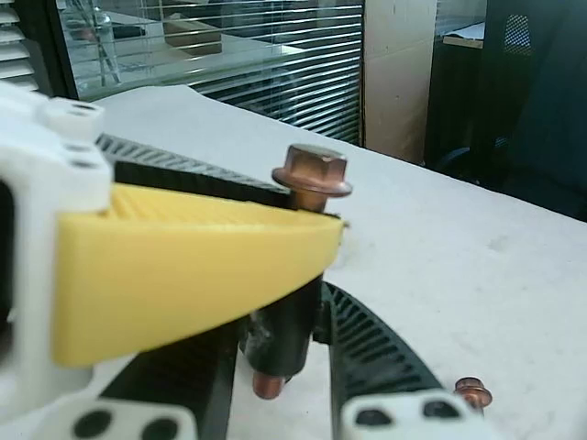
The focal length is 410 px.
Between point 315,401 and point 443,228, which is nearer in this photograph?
point 315,401

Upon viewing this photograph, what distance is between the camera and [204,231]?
6.7 cm

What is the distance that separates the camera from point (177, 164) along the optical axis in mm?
101

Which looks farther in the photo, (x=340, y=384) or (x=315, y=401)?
(x=315, y=401)

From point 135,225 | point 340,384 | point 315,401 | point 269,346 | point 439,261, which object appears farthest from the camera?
point 439,261

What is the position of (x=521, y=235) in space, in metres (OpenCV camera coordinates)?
(0.189, 0.013, 0.359)

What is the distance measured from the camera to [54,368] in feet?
0.208

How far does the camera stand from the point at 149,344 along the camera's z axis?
2.59 inches

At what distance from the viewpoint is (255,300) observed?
0.256 ft

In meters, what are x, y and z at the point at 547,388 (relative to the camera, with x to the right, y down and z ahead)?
(0.137, 0.094, 0.232)

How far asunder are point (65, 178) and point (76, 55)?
796 mm

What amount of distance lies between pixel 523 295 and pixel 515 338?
4.6cm

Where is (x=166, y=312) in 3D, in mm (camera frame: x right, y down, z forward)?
(-22, 15, 66)

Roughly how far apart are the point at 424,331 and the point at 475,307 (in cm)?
4.7

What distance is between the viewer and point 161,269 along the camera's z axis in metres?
0.064

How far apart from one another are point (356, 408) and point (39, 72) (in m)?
0.743

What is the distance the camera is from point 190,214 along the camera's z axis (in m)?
0.071

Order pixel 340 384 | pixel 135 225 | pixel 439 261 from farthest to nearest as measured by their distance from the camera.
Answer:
pixel 439 261, pixel 340 384, pixel 135 225

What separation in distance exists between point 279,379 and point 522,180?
1.438 ft

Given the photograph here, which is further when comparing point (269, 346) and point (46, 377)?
point (269, 346)

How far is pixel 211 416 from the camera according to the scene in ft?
0.268

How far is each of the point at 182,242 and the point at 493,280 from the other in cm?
29.3

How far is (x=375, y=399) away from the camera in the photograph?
79mm
